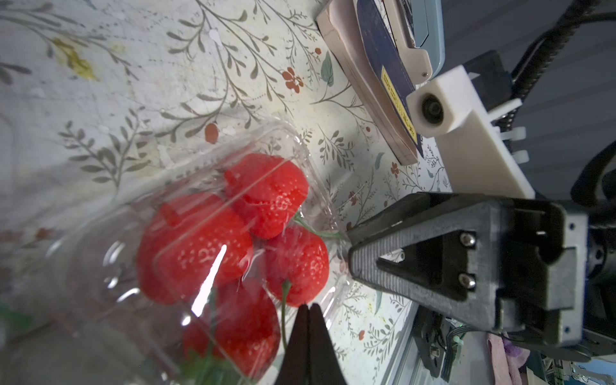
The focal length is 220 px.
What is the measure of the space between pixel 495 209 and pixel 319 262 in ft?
0.278

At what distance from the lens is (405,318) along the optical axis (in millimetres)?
234

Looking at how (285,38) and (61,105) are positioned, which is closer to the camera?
(61,105)

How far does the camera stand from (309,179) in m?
0.161

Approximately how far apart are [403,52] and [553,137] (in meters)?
0.338

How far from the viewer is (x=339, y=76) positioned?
0.206m

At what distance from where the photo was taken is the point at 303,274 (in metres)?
0.102

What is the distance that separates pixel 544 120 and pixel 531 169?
0.089 metres

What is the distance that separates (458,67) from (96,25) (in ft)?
0.542

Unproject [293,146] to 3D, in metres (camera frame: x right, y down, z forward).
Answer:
(-0.010, -0.031, 0.155)

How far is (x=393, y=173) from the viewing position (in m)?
0.259

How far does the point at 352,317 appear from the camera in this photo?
0.175 meters

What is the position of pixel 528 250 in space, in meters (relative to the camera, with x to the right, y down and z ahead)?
(0.100, 0.025, 0.097)

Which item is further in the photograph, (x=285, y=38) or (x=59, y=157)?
(x=285, y=38)

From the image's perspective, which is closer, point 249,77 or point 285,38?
point 249,77

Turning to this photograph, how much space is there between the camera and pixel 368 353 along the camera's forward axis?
0.184m

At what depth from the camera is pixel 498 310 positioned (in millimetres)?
103

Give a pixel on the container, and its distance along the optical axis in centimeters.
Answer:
[293,143], 15.6 centimeters
